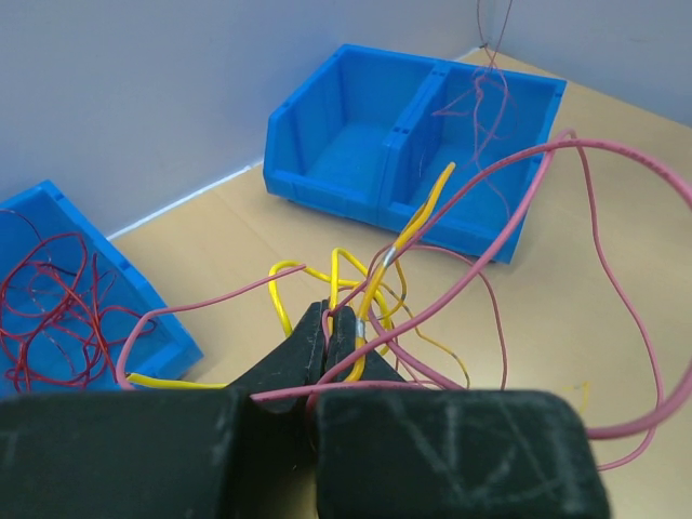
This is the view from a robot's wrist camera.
Between the spot at x=64, y=220 and the two-compartment blue bin at x=416, y=151, how far is it? Give it in inches.
16
Need the closer of the spot at x=148, y=222 and the spot at x=18, y=106 to the camera.
spot at x=18, y=106
Find the depth of the two-compartment blue bin at x=416, y=151. Give it in inches.
20
